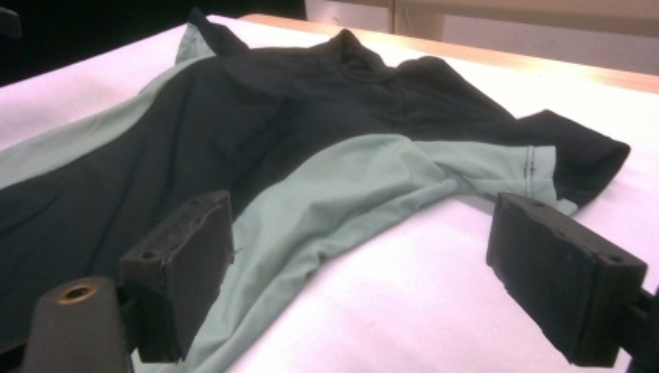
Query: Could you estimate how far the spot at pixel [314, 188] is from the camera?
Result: approximately 22.4cm
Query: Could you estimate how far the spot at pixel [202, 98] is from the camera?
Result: approximately 33.9cm
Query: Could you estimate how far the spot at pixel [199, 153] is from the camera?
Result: approximately 28.9cm
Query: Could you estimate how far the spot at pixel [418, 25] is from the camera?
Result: approximately 196.3cm
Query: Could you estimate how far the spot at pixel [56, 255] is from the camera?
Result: approximately 22.4cm
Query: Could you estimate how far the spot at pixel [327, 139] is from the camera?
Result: approximately 28.7cm
